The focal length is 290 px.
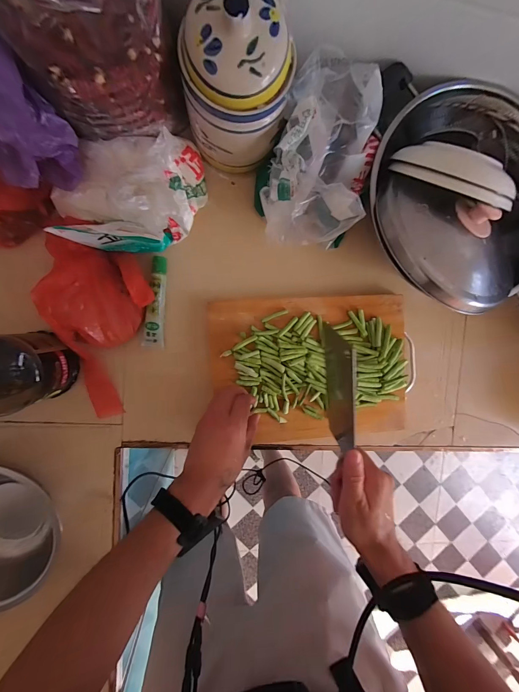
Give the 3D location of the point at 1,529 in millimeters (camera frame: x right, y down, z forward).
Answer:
(-498, 356, 560)

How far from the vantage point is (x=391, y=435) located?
526 mm

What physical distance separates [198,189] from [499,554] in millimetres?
2030

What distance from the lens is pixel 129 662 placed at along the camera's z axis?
2.074 feet

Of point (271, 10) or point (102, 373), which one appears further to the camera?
point (102, 373)

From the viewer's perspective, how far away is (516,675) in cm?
129.9

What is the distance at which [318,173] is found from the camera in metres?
0.401

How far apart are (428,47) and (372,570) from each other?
2.365 feet

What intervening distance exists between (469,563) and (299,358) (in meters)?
1.688

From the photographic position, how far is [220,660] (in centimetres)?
43.1

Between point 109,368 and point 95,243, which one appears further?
point 109,368

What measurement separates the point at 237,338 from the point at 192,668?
0.438m

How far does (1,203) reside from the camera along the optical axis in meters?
0.373

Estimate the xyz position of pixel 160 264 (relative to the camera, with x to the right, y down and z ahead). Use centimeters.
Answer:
(-15.1, -12.4, 44.3)

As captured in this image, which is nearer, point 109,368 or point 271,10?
point 271,10

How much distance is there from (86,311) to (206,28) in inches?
13.73

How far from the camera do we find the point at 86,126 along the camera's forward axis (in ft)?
1.202

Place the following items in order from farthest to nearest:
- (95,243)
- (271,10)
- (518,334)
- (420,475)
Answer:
(420,475) → (518,334) → (95,243) → (271,10)

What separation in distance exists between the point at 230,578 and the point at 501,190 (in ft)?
2.585

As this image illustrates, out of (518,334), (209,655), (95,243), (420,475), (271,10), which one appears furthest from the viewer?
(420,475)

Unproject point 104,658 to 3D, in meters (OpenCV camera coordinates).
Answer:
(-0.147, 0.296, 0.274)

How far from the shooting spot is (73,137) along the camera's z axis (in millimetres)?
331

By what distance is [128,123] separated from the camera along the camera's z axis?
0.361 metres
